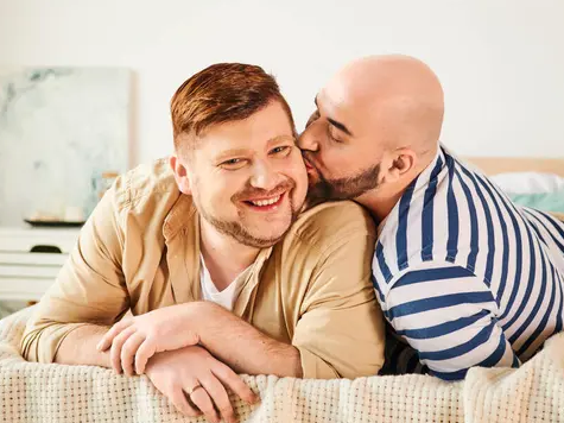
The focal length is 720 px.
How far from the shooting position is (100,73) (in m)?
3.52

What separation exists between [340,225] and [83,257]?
523 mm

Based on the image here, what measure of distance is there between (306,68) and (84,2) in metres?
1.15

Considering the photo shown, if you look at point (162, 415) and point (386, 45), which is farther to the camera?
point (386, 45)

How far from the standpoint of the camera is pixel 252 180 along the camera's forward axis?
4.11ft

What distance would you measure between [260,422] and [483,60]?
2.61 metres

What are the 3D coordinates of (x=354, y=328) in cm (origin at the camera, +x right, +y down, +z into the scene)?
(12, 19, 119)

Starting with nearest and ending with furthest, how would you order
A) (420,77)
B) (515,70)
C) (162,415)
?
(162,415) → (420,77) → (515,70)

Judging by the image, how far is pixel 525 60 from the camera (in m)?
3.23

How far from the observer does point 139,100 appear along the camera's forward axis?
3.56 metres

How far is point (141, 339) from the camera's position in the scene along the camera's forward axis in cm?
116

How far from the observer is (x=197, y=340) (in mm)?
1189

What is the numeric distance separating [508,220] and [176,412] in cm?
67

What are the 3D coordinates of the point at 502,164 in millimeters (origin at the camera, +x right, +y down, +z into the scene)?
(979, -208, 3179)

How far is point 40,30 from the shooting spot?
11.8ft

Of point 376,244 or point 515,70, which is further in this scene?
point 515,70

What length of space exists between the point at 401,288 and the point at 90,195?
8.68 feet

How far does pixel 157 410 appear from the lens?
1.09 meters

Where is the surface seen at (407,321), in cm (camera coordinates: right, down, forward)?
(20, 18, 117)

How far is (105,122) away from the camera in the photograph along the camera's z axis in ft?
11.5

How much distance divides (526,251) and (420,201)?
0.22m

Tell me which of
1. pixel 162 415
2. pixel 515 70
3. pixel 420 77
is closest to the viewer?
pixel 162 415
